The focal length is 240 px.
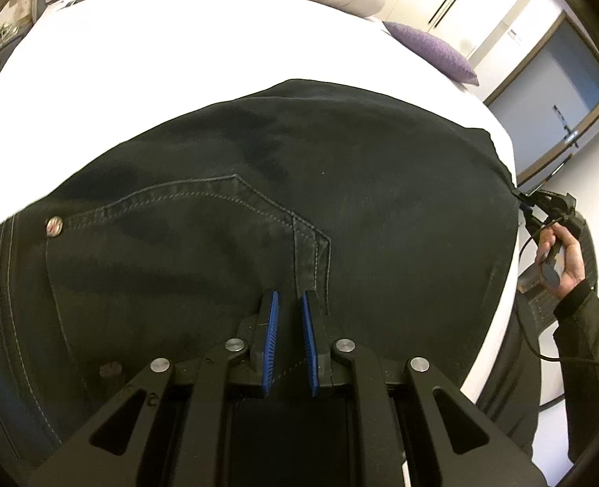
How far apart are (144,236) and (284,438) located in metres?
0.13

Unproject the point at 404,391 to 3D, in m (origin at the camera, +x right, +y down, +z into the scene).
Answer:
(0.037, 0.051, 0.068)

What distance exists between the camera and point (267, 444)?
0.10m

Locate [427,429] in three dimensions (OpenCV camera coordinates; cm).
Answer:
(3.5, 5.0, 4.4)

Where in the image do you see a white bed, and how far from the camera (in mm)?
[177, 54], 195 mm

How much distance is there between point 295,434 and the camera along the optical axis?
10.3 cm

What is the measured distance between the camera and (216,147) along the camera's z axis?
0.472ft

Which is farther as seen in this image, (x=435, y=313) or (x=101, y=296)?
(x=435, y=313)

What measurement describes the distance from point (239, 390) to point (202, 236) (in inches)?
3.23

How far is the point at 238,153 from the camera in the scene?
0.15 meters

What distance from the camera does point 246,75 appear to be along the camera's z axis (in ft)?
0.69

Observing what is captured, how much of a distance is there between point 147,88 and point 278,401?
268mm

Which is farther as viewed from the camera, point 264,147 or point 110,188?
point 264,147

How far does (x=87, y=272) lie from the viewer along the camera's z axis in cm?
9.2

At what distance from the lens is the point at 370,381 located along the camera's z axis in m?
0.07

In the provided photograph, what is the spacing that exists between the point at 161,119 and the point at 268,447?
0.772 ft

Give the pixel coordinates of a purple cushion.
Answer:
[432,49]

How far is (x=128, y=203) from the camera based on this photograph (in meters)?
0.11
